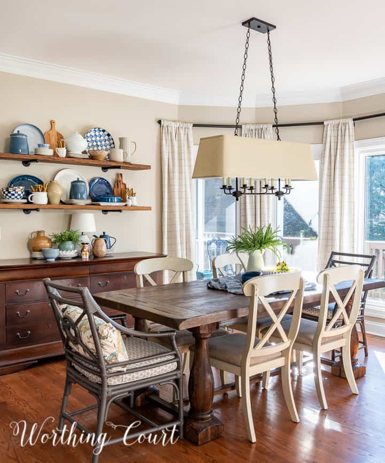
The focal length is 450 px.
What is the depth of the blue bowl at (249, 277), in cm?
336.3
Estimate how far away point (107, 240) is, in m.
4.719
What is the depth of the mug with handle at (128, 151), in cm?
486.3
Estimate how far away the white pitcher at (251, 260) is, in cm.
347.3
